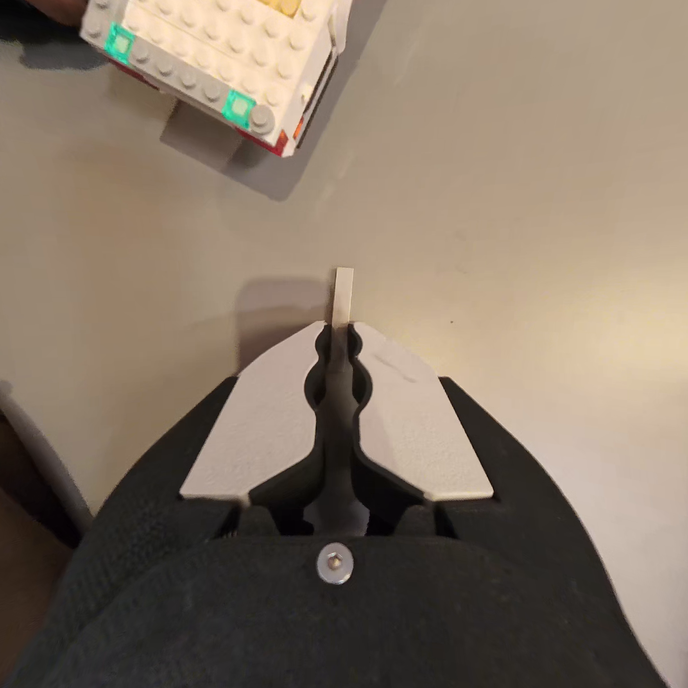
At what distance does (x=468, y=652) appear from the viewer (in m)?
0.041

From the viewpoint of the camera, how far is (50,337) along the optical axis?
15.5 centimetres

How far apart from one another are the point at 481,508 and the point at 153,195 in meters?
0.184

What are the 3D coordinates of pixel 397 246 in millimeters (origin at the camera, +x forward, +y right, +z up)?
(148, 25, 46)

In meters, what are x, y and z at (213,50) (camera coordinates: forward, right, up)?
(0.095, -0.039, 0.088)

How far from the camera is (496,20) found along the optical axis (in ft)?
0.484

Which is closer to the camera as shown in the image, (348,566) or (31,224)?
(348,566)

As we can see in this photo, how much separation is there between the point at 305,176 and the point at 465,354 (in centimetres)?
11.3

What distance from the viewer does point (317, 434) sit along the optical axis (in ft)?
0.252

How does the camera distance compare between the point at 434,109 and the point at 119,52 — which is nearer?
the point at 119,52

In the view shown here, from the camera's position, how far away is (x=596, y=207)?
144 millimetres

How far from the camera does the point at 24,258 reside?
0.156 meters

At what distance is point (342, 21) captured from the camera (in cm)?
9.9

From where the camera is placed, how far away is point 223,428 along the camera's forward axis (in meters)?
0.078

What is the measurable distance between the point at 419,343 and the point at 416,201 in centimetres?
6.7

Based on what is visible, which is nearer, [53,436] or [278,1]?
[278,1]

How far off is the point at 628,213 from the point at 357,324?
0.136 metres
